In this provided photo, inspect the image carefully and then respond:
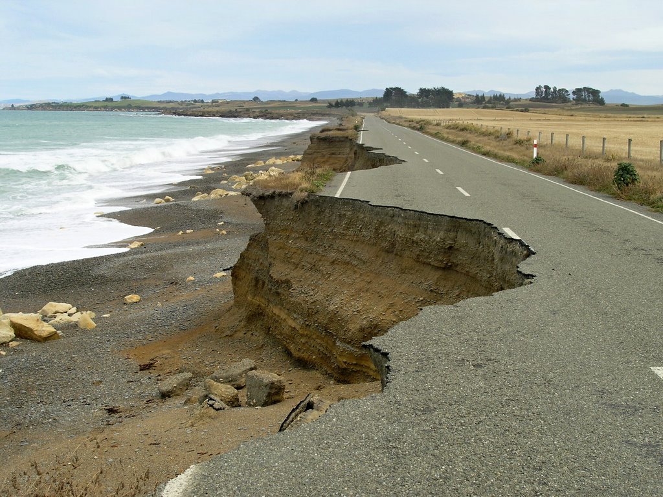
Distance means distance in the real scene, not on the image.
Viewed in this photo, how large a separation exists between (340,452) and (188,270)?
48.1 feet

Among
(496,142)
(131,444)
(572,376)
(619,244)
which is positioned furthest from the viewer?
(496,142)

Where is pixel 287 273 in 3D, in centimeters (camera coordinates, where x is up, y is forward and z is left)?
(-50, 1225, 88)

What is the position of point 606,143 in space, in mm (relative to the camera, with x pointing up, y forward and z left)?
(7090, 40938, -18522)

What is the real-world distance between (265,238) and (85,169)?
36413 mm

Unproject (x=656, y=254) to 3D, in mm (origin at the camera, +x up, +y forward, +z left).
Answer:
(-80, 8789, -4698)

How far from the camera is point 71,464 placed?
6.44m

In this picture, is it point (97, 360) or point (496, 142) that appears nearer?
point (97, 360)

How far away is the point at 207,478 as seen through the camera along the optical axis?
12.0 ft

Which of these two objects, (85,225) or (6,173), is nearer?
(85,225)

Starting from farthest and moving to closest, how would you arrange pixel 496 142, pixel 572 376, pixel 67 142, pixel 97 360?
pixel 67 142, pixel 496 142, pixel 97 360, pixel 572 376

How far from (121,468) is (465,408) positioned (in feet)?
11.7

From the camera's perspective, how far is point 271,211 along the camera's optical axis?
13.4 metres

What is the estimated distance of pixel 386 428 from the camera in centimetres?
405

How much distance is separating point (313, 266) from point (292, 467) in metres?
8.31

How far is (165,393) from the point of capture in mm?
9516

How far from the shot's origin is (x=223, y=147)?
226 ft

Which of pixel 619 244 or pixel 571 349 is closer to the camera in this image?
pixel 571 349

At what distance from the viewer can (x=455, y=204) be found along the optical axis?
12.2 meters

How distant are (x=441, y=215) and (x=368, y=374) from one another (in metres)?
3.13

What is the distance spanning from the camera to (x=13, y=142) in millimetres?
72938

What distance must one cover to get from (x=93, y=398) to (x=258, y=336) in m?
3.51

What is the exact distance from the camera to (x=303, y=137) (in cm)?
7544
